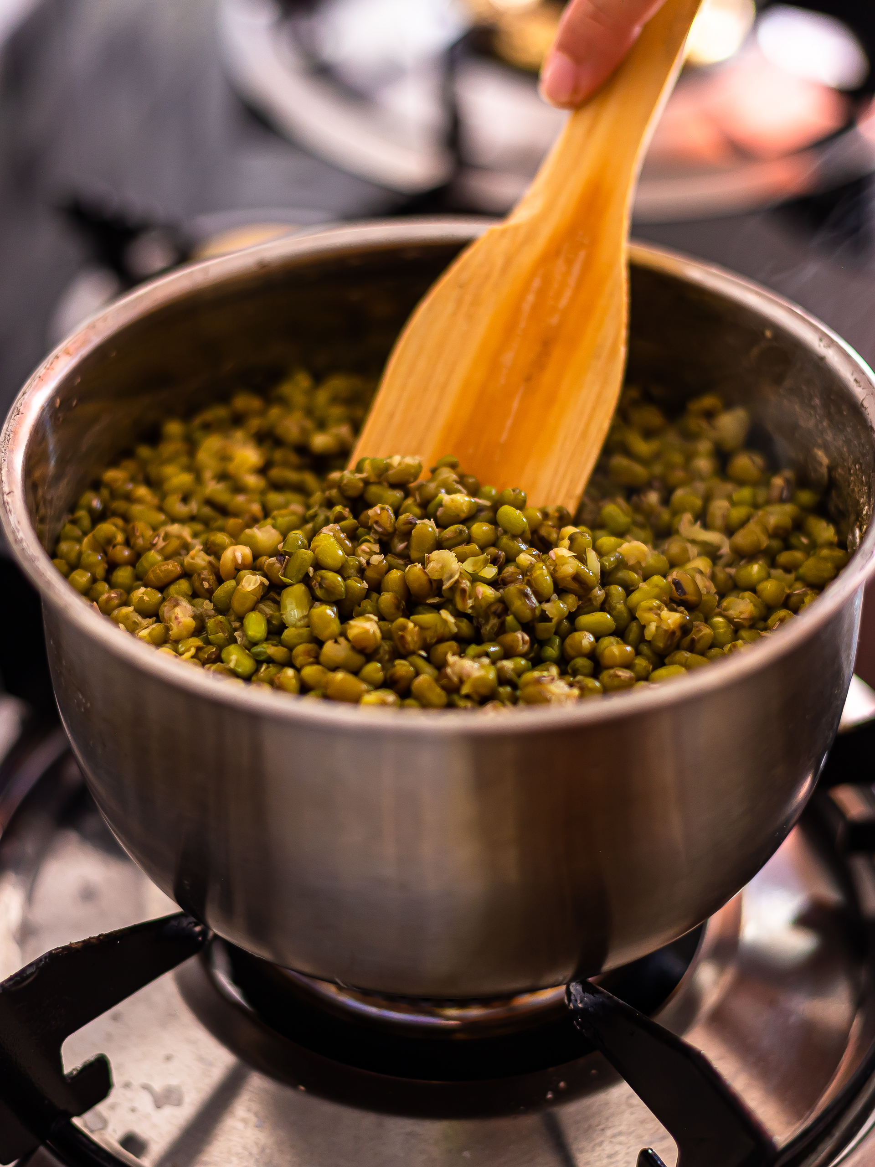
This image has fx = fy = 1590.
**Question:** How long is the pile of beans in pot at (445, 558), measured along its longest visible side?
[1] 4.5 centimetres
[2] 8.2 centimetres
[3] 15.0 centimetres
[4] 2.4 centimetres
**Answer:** [3]

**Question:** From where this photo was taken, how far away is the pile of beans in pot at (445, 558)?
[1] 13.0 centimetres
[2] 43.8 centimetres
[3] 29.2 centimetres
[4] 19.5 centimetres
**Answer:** [3]

